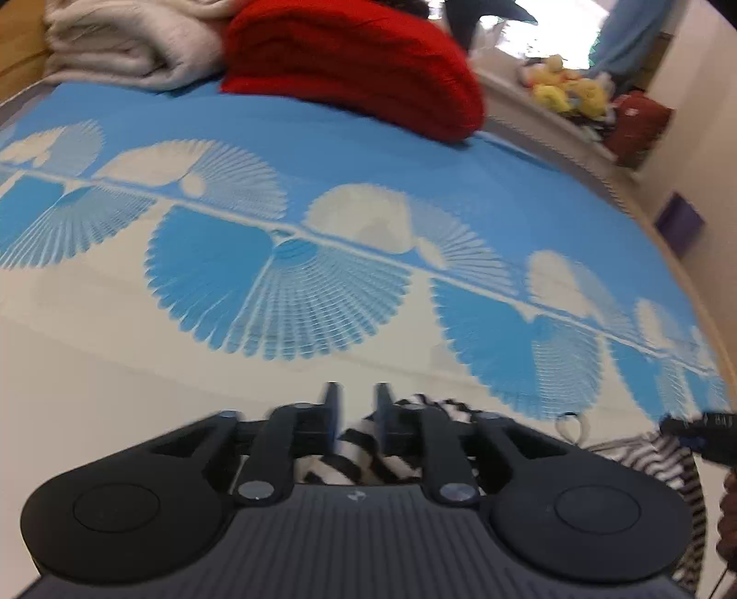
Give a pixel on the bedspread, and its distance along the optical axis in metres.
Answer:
[323, 138], 0.500 metres

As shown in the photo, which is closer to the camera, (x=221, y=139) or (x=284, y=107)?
(x=221, y=139)

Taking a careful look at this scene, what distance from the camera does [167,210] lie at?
30.7cm

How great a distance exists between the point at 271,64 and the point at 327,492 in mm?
713

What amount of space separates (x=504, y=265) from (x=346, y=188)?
8.90 inches

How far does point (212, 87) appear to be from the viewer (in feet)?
1.80

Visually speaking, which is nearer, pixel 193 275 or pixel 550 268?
pixel 193 275

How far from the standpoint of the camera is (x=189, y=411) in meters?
0.20

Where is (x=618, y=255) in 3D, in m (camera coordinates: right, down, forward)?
(0.581, -0.115, 0.605)

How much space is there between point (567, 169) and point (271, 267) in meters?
1.08

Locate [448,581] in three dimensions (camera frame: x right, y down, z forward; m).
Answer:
(0.013, 0.041, 0.037)

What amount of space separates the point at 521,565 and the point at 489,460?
3.7 centimetres

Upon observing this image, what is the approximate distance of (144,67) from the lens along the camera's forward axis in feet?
1.49

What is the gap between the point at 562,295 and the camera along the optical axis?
416mm

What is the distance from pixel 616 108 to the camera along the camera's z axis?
3.248ft

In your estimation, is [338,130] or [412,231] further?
[338,130]

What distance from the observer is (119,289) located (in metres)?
0.23

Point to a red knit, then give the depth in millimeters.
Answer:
(355, 65), 529 millimeters

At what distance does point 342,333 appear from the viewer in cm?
27.3
